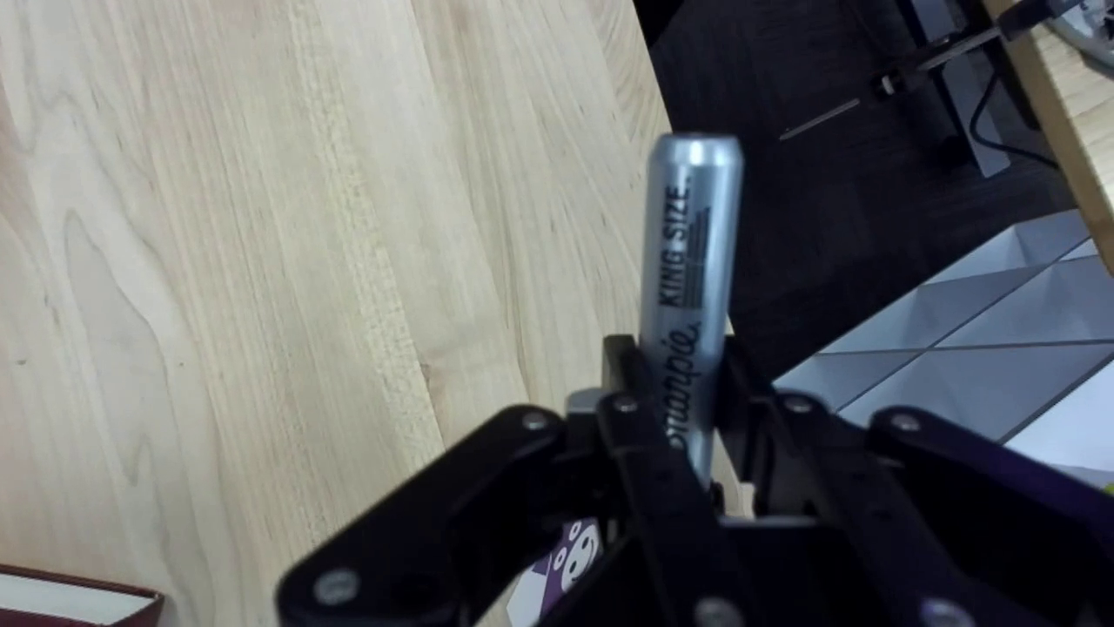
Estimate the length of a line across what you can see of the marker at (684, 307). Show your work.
Physical size ≈ 2.1 cm
Edge pixels: (641, 303), (727, 312)
Size in pixels = √((727 - 641)² + (312 - 303)²) = 86 px
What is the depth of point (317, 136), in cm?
28.1
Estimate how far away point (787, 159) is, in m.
1.32
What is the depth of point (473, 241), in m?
0.29
